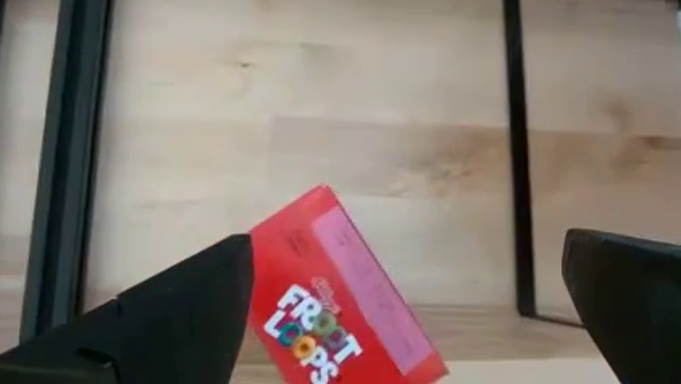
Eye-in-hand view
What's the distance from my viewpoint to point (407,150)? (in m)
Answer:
about 0.305 metres
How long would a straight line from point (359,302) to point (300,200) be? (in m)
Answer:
about 0.036 metres
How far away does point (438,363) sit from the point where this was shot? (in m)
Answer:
about 0.167 metres
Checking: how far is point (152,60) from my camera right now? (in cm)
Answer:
about 29.1 centimetres
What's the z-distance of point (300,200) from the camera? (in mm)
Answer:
about 166 millimetres
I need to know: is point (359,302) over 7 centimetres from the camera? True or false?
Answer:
true
